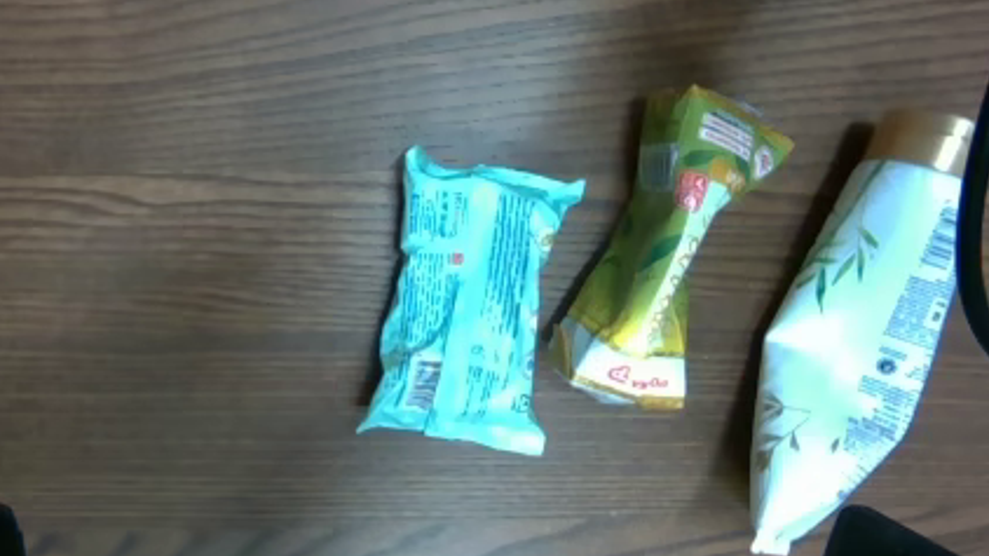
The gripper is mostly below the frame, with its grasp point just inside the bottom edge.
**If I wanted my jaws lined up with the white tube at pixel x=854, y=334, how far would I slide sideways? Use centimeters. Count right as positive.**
20

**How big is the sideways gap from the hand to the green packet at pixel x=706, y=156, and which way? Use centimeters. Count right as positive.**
12

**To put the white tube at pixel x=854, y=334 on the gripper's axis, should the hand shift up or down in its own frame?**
down

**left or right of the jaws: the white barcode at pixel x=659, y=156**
right

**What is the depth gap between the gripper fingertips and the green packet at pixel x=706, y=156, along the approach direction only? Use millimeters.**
215

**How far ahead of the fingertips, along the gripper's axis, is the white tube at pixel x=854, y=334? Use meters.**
0.22

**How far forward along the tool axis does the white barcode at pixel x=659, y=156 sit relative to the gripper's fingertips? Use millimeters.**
228

